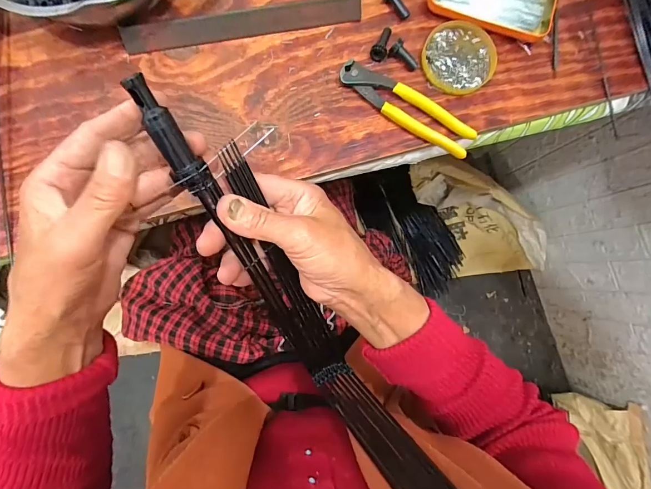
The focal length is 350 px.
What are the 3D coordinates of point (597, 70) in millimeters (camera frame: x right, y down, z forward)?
(330, -212, 437)

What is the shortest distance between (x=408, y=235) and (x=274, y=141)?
2.721 ft

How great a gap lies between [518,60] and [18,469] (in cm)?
60.9

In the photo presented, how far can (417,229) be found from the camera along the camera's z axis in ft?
3.73

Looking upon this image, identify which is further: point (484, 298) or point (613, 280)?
point (484, 298)

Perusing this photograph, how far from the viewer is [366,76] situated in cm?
38.9

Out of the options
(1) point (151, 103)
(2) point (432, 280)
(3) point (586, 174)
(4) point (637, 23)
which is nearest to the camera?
(1) point (151, 103)

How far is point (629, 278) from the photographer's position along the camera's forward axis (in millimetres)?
860

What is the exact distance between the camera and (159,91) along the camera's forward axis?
0.38 metres

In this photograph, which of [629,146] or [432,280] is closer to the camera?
[629,146]

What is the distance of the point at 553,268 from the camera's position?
1.10m

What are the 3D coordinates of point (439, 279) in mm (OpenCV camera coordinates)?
(356, 108, 1121)

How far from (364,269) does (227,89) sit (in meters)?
0.27

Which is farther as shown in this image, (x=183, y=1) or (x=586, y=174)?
(x=586, y=174)

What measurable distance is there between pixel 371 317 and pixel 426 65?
30.9 centimetres

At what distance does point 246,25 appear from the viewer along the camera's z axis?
38.9 centimetres

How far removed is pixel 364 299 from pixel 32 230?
205 mm

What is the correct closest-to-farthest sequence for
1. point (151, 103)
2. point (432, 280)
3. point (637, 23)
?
point (151, 103), point (637, 23), point (432, 280)

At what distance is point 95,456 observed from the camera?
0.892 ft

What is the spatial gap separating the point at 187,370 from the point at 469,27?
0.56m

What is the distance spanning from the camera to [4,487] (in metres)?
0.23

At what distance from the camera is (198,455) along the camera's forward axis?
204 mm

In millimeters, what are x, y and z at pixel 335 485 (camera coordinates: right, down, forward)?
(6, 150, 221)
